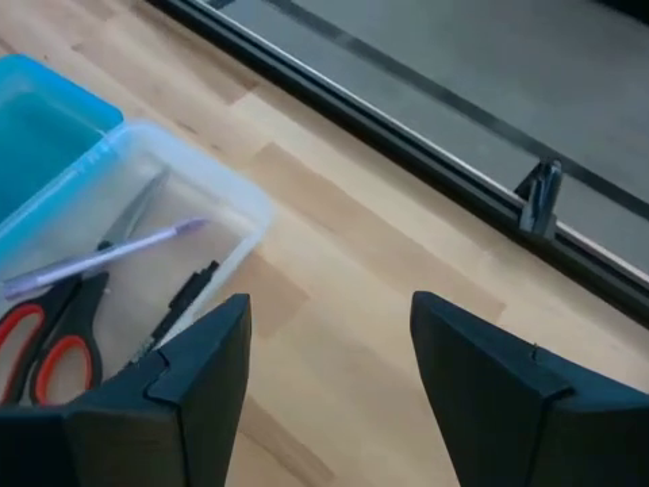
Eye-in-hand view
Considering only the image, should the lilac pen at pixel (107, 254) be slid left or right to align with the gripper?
right
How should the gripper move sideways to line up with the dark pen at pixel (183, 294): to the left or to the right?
left
